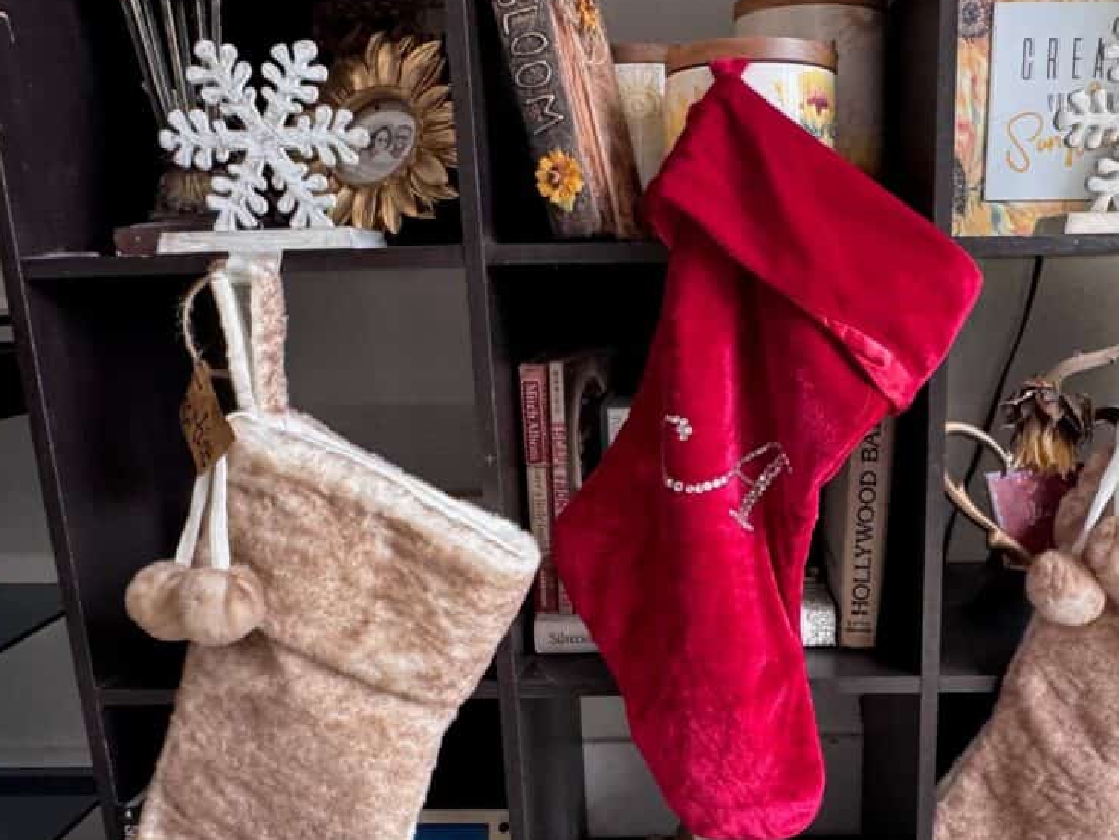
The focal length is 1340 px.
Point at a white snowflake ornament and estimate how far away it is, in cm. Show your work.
Location: (263, 135)
Endpoints: (193, 49), (334, 224)
Size in pixels = √((334 - 193)² + (224 - 49)²) = 225 px
True size ≈ 14.4 cm
Depth = focal length · true size / size in pixels = 1340 · 14.4 / 225 = 85.8 cm
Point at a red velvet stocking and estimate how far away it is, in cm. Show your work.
Location: (749, 452)
Endpoints: (681, 816), (800, 132)
Size in pixels = √((800 - 681)² + (816 - 132)²) = 694 px
True size ≈ 43.4 cm
Depth = focal length · true size / size in pixels = 1340 · 43.4 / 694 = 83.8 cm
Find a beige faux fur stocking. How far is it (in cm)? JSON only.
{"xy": [315, 710], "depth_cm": 87.0}
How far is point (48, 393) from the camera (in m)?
0.873
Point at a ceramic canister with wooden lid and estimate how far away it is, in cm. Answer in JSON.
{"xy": [850, 43], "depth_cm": 93.0}
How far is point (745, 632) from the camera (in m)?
0.851
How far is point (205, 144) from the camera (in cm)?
86.9
